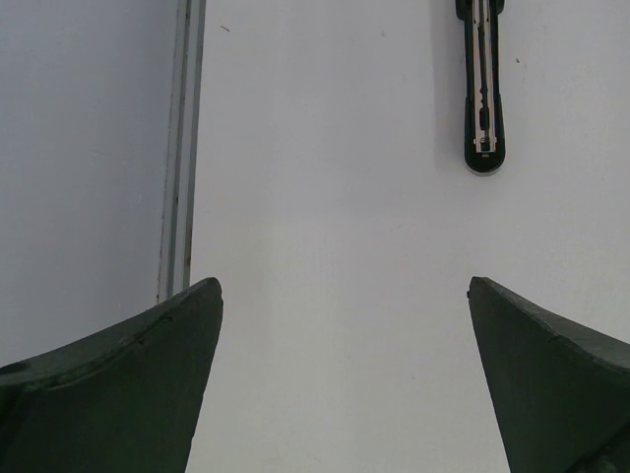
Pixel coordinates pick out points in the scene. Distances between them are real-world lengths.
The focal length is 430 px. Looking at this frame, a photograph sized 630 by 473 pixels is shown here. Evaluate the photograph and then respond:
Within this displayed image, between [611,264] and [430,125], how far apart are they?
6.45 inches

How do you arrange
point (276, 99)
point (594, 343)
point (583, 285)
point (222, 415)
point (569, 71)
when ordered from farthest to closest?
point (276, 99), point (222, 415), point (569, 71), point (583, 285), point (594, 343)

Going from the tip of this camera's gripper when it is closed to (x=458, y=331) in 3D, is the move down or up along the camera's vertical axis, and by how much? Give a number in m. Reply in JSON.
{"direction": "down", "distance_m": 0.049}

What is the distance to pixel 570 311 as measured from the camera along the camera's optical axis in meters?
0.272

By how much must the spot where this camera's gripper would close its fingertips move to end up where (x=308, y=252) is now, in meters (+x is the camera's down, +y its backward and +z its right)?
(-0.005, -0.198, -0.015)

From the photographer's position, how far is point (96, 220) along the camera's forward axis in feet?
1.239

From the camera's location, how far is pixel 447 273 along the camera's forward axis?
0.306 m

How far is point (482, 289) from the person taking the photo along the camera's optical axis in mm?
133

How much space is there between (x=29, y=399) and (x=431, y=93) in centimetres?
33.2

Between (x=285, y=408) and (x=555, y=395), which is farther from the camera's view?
(x=285, y=408)

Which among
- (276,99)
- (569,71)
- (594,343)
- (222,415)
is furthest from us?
(276,99)

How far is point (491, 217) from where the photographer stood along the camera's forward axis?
0.990 ft

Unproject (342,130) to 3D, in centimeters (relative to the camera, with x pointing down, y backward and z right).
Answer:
(-8.8, -35.5, 2.4)

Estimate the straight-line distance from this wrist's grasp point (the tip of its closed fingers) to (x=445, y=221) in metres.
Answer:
0.188

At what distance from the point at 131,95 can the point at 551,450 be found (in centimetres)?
43.6

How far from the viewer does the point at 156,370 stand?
0.102 metres

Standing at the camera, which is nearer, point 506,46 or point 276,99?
point 506,46

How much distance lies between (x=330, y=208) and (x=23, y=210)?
0.727 ft

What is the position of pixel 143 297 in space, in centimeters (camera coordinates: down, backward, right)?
(5.8, -41.9, -16.2)

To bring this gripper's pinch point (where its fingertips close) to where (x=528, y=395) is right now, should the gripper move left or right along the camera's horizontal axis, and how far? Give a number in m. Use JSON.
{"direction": "right", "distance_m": 0.041}

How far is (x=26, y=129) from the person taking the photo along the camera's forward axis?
0.324 meters

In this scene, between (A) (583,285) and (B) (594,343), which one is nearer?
(B) (594,343)

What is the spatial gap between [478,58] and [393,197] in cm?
11.9

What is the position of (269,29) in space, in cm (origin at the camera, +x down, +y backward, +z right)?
(-19.2, -39.9, -4.1)

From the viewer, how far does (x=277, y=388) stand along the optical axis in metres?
0.336

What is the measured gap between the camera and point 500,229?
0.977 ft

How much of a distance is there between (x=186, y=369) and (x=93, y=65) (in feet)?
1.159
